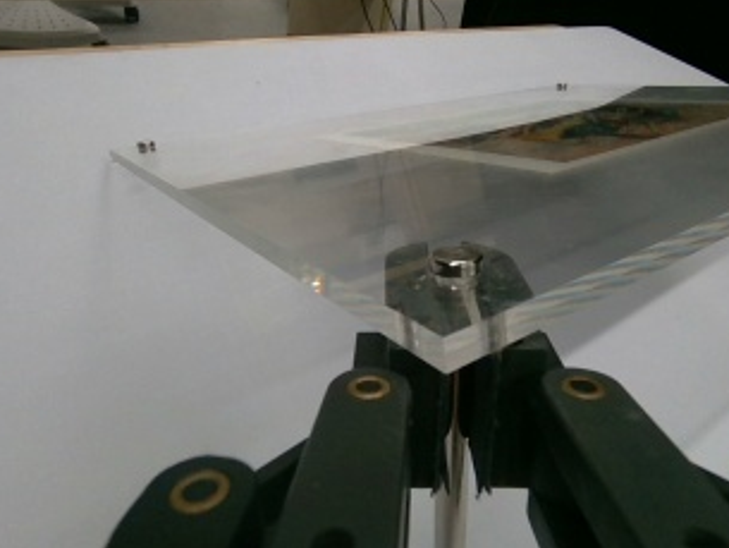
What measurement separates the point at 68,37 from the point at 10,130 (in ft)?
5.10

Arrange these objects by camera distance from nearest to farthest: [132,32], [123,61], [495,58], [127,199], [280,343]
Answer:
[280,343] < [127,199] < [123,61] < [495,58] < [132,32]

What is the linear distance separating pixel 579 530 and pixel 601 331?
16.8cm

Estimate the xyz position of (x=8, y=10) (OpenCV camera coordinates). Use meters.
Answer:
(-1.007, -0.746, 1.519)

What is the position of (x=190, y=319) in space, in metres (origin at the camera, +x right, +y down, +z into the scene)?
(-0.063, 0.017, 0.192)

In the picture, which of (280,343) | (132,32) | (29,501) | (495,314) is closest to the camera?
(495,314)

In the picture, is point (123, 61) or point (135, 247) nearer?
point (135, 247)

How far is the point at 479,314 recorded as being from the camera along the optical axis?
0.253 feet

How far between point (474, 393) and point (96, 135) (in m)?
0.26

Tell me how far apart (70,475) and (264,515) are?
0.370 feet

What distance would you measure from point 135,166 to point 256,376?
118 millimetres

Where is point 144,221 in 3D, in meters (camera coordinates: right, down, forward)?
(-0.094, -0.023, 0.228)

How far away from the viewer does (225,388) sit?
173 millimetres

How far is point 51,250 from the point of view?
8.22 inches

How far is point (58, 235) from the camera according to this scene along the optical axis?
0.21 meters

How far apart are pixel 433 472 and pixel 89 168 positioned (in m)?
0.23

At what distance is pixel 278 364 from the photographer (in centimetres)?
18.3

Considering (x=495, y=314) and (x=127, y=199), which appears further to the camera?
(x=127, y=199)

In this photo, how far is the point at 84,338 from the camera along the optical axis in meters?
0.18

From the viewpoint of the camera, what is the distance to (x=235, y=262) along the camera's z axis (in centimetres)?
21.7

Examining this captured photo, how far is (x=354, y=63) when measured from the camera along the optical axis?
1.273 feet

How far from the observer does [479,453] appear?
0.08m

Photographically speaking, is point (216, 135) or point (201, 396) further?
point (216, 135)
